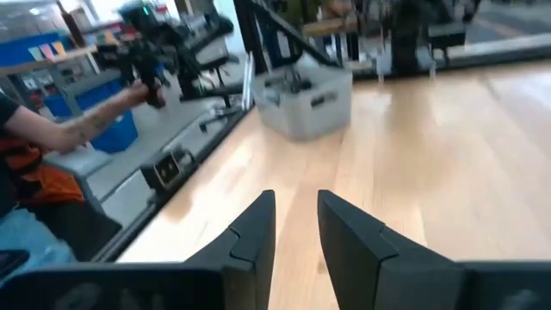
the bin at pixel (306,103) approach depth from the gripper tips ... 13.9 in
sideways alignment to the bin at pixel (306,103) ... right: 1.5 in
